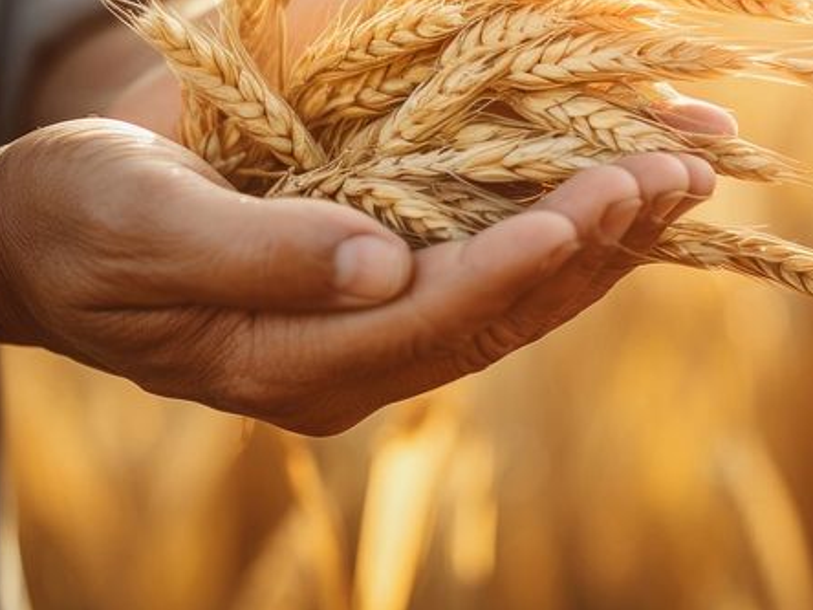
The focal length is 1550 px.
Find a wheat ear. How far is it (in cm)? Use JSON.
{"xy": [226, 83], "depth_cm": 36.7}
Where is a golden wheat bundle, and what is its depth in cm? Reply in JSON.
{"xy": [522, 59], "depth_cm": 34.9}
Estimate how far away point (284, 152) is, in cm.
37.9
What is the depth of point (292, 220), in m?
0.33
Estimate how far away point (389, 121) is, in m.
0.37
